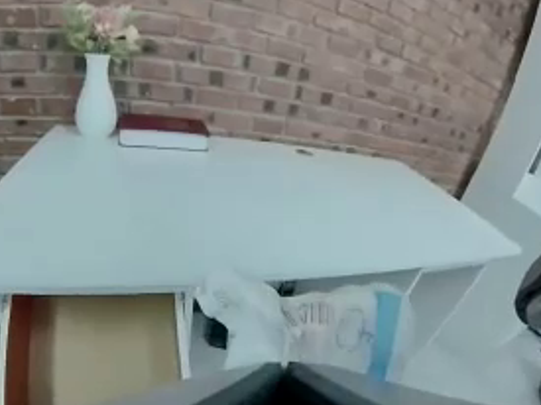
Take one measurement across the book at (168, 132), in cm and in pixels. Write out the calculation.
Real size: about 22.7 cm
Edges: (118, 129), (207, 135)
Apparent size = sqrt((207 - 118)^2 + (135 - 129)^2) = 89 px
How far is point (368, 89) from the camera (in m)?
1.041
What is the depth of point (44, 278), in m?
0.312
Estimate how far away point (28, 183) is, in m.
0.460
